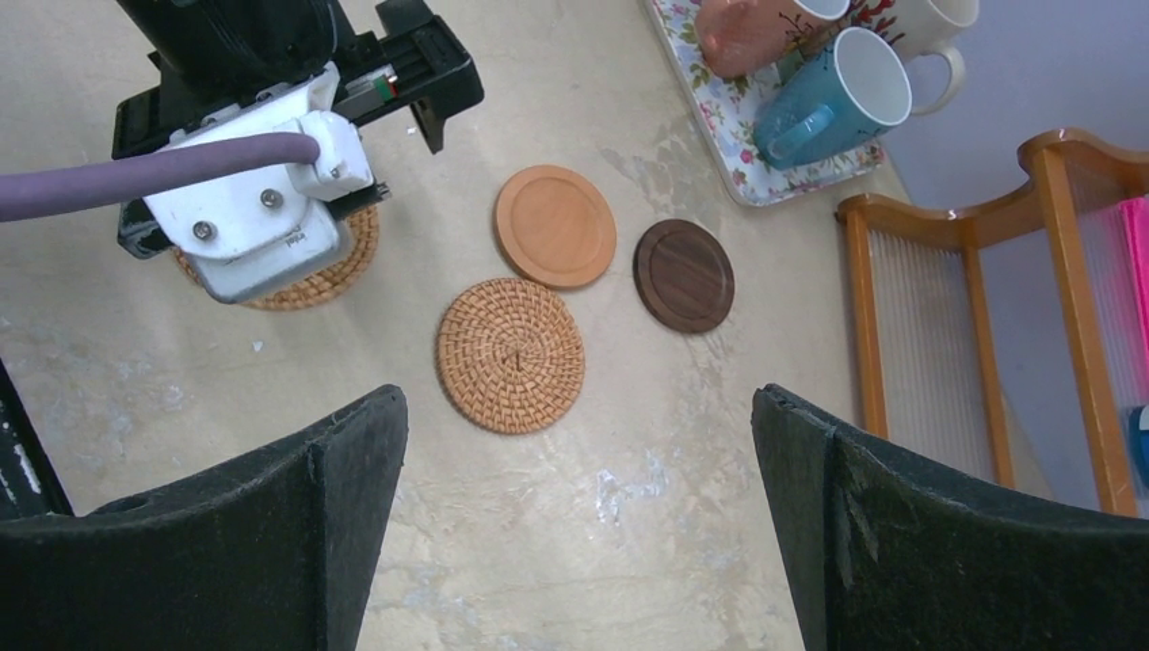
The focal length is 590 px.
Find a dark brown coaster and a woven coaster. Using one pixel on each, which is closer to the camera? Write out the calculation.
Dark brown coaster: at (683, 271), depth ≈ 44.5 cm
Woven coaster: at (508, 351), depth ≈ 37.0 cm
Compare the depths: 37.0 < 44.5
Closer: woven coaster
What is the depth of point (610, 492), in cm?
38.5
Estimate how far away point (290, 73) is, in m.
0.205
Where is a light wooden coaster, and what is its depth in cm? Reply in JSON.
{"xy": [556, 229], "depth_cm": 40.5}
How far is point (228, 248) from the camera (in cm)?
16.5
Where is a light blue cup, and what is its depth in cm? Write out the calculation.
Position in the image: (843, 101)
Edge pixels: (799, 71), (863, 143)
Apparent span = √((863 - 799)² + (143 - 71)²) = 96 px
Real span ≈ 7.4 cm
Depth = focal length · real span / apparent span = 590 · 7.4 / 96 = 45.5 cm
